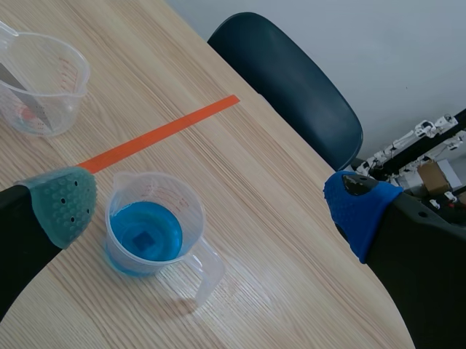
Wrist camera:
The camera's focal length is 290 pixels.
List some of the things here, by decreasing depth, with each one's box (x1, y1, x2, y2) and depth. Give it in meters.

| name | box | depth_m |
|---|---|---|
| cardboard box | [418, 162, 451, 196] | 1.799 |
| dark teal chair | [208, 12, 363, 170] | 0.631 |
| orange tape strip | [77, 95, 240, 174] | 0.375 |
| clear plastic measuring cup | [0, 22, 90, 136] | 0.347 |
| clear plastic measuring cup | [106, 172, 224, 305] | 0.304 |

